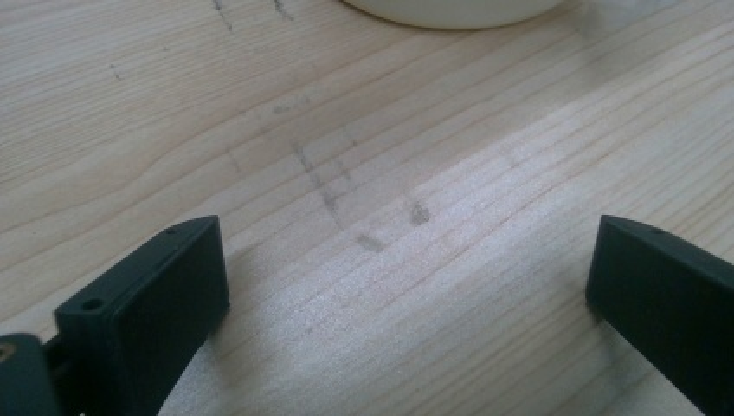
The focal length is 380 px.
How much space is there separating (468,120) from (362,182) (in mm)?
44

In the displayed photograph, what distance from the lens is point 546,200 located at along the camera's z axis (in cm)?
11.9

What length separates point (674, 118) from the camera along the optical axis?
0.438ft

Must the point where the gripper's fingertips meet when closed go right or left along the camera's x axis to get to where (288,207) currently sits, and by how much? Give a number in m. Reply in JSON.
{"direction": "left", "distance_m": 0.034}

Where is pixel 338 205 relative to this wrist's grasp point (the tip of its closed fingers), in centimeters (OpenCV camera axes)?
(-1.9, -0.8, 0.4)

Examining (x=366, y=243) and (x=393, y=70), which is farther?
(x=393, y=70)

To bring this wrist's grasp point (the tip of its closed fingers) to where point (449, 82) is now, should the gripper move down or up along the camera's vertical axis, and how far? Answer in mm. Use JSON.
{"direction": "up", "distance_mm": 54}

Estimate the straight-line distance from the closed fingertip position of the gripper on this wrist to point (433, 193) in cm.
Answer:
1.8

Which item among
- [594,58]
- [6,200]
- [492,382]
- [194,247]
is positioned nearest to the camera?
[194,247]

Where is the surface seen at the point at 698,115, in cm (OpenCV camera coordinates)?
(11.9, -3.4, 13.4)

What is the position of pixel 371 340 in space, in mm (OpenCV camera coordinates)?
(1, 36, 101)

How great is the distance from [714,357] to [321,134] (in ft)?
0.366

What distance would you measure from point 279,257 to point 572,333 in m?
0.085

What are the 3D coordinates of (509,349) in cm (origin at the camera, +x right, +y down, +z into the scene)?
(3.8, 3.8, 10.1)

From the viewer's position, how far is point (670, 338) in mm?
71

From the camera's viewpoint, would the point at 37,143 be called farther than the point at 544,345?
Yes

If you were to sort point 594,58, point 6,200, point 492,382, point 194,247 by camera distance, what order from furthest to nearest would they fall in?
point 594,58
point 6,200
point 492,382
point 194,247

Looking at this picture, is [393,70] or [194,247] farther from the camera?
[393,70]

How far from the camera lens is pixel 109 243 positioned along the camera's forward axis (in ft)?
0.369

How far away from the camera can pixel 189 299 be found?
0.073 meters

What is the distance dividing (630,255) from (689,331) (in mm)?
17

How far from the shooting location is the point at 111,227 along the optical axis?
4.51 inches

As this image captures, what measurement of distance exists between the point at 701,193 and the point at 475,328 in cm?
9.0

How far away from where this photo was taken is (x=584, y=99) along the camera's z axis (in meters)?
0.136

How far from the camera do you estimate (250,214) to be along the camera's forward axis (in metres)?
0.116

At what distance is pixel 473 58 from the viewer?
0.144m

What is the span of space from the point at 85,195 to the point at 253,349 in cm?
7.5
